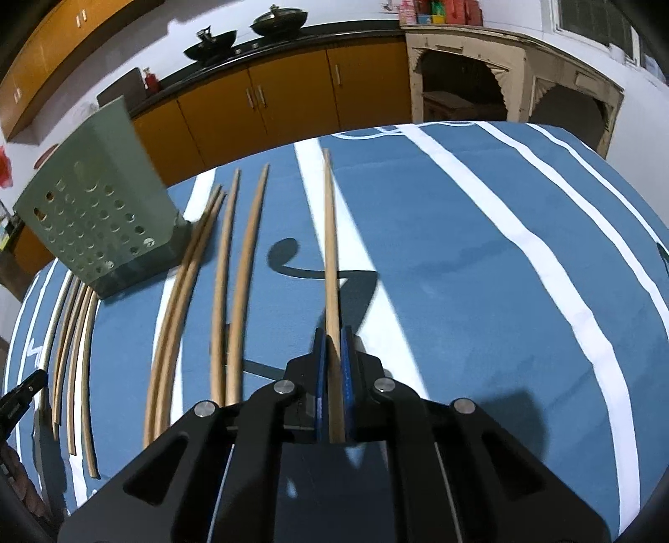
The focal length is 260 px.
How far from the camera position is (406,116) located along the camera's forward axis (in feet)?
4.03

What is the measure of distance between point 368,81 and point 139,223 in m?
1.32

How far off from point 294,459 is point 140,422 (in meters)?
0.11

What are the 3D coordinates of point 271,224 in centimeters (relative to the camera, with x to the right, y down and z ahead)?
(-5.0, -3.8, 20.0)

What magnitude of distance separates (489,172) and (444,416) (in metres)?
0.24

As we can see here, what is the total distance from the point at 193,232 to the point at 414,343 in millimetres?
204

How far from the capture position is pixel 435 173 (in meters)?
0.21

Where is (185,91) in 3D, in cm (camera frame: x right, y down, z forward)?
(-71.3, -86.5, 85.8)

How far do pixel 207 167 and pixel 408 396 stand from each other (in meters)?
1.49

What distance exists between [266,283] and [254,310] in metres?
0.02

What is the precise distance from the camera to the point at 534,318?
0.12 m

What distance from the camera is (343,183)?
0.22 meters

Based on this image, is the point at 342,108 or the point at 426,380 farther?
the point at 342,108

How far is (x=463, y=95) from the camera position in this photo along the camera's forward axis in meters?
0.91

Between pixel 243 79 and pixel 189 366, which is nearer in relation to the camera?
pixel 189 366

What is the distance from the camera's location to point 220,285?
0.535 ft

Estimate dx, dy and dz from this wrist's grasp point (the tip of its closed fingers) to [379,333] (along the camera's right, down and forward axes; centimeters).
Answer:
(2.3, -0.4, 0.2)

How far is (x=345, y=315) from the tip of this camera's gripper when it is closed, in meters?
0.02

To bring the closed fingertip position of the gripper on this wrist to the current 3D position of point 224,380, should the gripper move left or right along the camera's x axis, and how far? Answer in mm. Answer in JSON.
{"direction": "left", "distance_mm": 62}

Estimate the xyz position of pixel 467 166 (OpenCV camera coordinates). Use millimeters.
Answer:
(134, -105, 219)

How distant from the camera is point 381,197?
0.20 metres

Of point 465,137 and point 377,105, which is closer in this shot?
point 465,137

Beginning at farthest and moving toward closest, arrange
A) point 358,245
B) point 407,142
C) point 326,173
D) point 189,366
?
point 407,142, point 326,173, point 358,245, point 189,366

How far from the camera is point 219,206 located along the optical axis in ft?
0.75

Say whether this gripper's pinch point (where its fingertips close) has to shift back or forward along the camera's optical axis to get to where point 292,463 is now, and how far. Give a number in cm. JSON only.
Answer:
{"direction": "back", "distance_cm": 3.5}

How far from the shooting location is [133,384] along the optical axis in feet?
0.41

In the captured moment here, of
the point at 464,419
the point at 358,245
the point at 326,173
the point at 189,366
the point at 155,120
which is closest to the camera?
the point at 464,419
